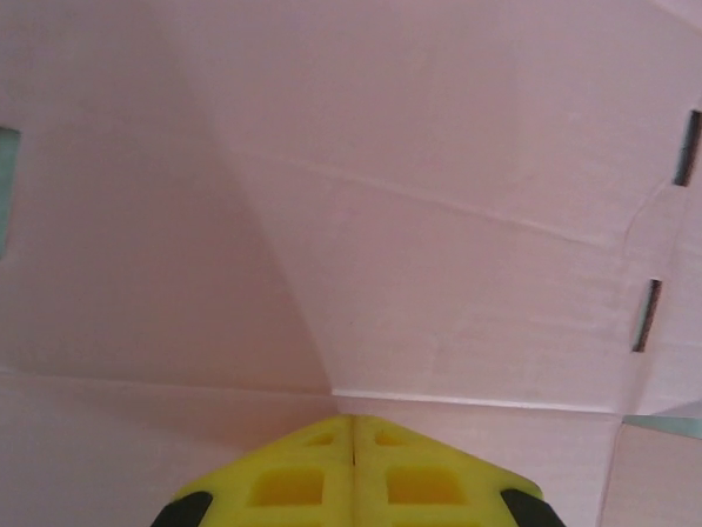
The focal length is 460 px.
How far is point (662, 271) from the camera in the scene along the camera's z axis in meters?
0.126

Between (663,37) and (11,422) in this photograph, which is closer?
(11,422)

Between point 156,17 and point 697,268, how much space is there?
14.9cm

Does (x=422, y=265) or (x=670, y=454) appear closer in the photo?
(x=422, y=265)

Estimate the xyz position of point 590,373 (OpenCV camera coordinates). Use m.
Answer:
(0.063, 0.029, 0.121)

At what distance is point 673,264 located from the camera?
0.127 m

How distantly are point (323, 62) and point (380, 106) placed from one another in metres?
0.014

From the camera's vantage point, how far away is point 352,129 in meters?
0.090

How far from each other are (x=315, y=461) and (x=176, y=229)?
0.144 feet

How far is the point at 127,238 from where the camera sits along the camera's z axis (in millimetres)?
75

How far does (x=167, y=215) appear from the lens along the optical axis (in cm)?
7.7

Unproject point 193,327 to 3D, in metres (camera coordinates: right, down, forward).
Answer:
(-0.027, 0.011, 0.080)

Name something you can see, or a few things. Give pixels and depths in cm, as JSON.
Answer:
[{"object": "paper box", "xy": [450, 219], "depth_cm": 10.0}]

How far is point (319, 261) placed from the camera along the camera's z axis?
8.9cm

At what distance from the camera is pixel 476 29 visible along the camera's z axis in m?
0.097

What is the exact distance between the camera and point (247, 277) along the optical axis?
8.3 cm

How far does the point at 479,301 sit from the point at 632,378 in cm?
5.8
